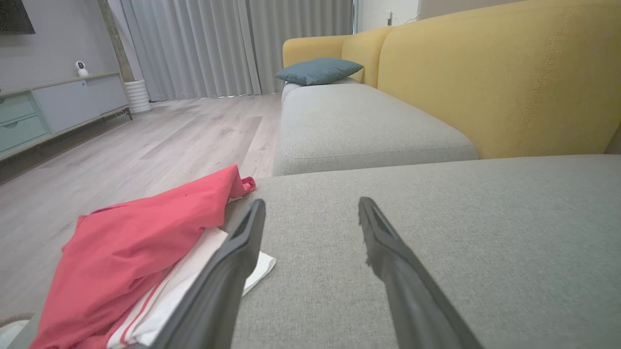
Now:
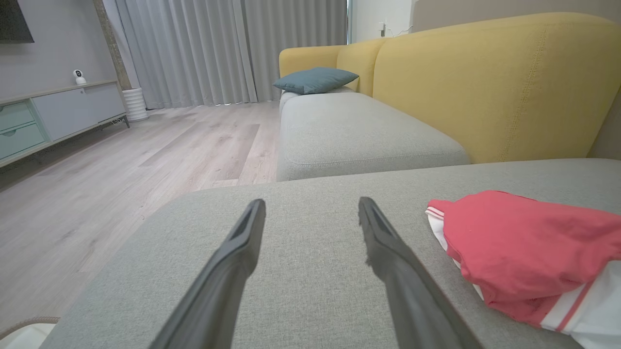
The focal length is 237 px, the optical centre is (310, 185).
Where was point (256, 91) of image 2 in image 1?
[260, 83]
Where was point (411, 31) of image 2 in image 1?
[419, 18]
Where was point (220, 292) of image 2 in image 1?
on the gripper
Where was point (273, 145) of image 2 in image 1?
[275, 138]
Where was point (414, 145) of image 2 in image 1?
[418, 138]
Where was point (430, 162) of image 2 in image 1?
[434, 156]
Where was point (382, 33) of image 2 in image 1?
[389, 21]
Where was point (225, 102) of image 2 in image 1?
[228, 94]
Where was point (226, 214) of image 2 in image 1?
hidden
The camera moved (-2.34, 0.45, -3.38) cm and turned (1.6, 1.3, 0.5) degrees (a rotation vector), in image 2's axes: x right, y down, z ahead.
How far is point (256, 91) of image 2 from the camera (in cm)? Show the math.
Match in image 1: (260, 83)
Lens distortion: small
Corrected for the turn = (260, 83) rotated by (-1.6, -1.3, -0.5) degrees = (254, 91)
Parallax in x = 254 − 256 = -2 px, too small to triangulate
Estimated depth ≈ 352.7 cm
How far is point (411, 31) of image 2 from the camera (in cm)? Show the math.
Match in image 1: (419, 18)
Lens distortion: small
Corrected for the turn = (419, 18) rotated by (-1.6, -1.3, -0.5) degrees = (409, 28)
Parallax in y = 28 − 31 = -3 px, too small to triangulate
Estimated depth ≈ 160.6 cm
